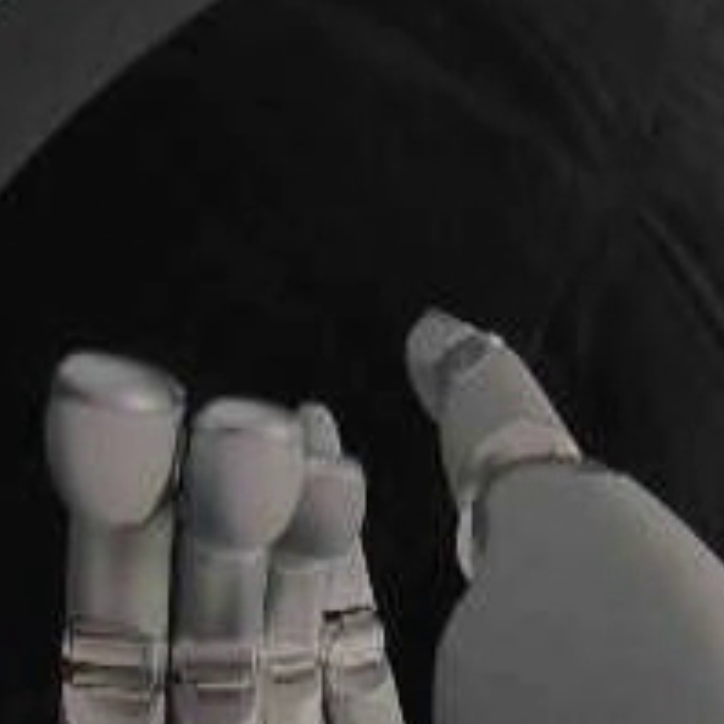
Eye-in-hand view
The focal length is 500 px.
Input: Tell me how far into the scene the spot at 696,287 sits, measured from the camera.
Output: around 93.3 centimeters
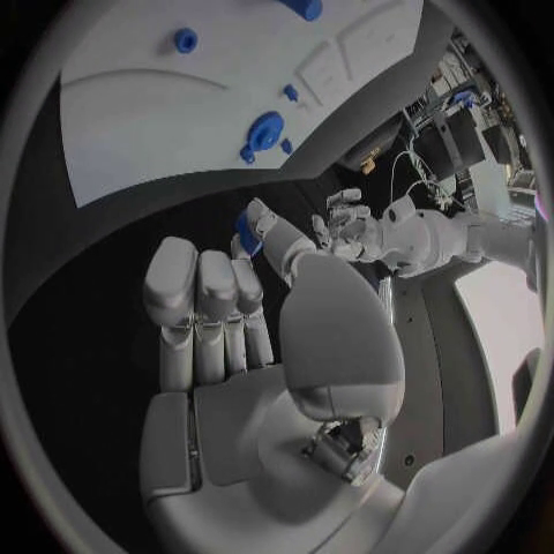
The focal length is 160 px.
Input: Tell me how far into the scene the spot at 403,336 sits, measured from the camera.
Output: around 160.1 centimeters
